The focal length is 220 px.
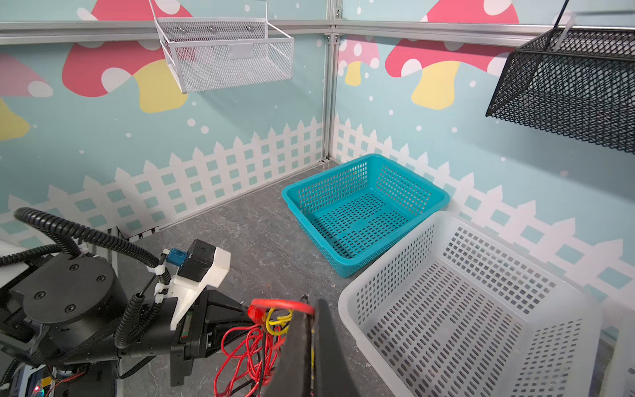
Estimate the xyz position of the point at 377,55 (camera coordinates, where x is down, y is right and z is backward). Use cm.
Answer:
(-36.1, 18.7, -63.8)

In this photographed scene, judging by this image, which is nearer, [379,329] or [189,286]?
[189,286]

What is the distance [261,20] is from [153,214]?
1.911 feet

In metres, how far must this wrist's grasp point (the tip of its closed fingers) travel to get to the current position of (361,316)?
0.354

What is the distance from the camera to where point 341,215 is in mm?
637

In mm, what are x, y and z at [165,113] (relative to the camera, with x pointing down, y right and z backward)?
(-176, -366, -555)

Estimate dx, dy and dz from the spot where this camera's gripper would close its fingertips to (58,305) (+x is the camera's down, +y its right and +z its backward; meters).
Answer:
(0.043, -0.216, -0.096)

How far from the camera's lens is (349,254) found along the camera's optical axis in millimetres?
533

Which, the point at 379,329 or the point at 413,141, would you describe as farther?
the point at 413,141

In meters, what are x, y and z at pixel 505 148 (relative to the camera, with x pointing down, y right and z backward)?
(-0.080, 0.406, -0.467)

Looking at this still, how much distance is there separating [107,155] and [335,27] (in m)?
0.694

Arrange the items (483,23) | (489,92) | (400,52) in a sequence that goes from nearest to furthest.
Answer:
(483,23), (489,92), (400,52)

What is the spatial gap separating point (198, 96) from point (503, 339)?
32.13 inches

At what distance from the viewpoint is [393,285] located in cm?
44.3

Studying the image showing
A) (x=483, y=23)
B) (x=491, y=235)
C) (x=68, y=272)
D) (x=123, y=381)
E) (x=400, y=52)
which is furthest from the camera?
(x=400, y=52)

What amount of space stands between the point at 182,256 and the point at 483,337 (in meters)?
0.506

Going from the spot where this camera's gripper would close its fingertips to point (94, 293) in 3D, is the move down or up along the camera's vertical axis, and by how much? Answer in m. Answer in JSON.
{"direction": "down", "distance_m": 0.039}

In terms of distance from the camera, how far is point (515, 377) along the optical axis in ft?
1.139

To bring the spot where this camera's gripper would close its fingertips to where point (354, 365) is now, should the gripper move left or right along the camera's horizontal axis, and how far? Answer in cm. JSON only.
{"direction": "right", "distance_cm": 7.2}

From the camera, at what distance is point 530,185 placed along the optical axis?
1.484ft

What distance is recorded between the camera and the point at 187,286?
0.241 meters

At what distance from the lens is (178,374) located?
0.248 metres

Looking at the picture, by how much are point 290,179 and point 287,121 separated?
0.621ft

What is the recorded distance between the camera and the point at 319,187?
61.6 cm

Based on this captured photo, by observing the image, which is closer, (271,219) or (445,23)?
(445,23)

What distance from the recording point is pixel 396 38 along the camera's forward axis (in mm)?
578

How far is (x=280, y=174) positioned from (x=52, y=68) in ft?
1.961
